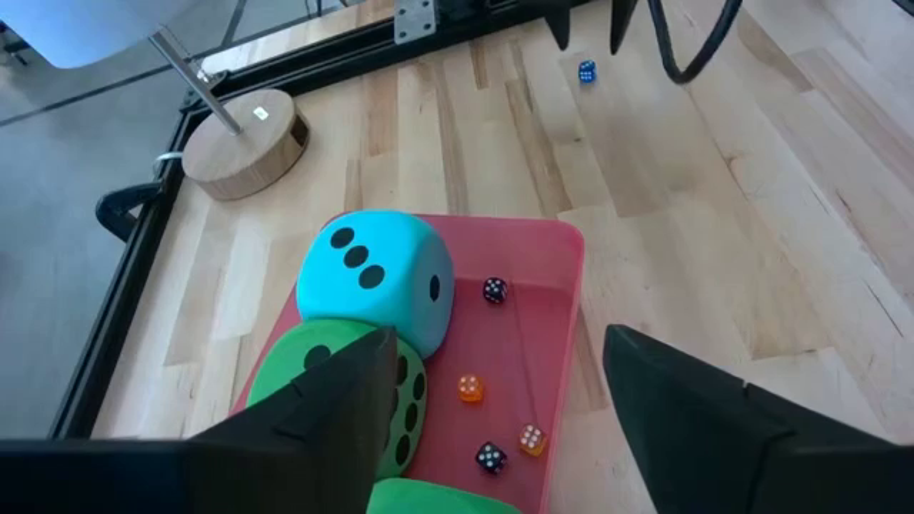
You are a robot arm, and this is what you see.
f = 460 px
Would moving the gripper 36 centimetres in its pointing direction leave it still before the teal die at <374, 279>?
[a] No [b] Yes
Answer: a
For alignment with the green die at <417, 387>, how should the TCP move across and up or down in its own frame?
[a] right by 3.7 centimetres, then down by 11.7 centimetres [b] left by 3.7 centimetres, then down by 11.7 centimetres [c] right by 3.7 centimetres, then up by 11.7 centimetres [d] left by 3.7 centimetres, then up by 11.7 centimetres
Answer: b
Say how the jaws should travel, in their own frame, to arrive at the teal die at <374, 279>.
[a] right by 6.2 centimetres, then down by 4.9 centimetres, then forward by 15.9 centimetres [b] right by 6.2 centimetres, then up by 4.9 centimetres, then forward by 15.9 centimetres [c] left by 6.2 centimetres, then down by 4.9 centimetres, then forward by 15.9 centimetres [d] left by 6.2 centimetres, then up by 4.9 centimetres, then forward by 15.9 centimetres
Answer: c
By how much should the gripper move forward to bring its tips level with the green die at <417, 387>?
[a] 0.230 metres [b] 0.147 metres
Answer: b
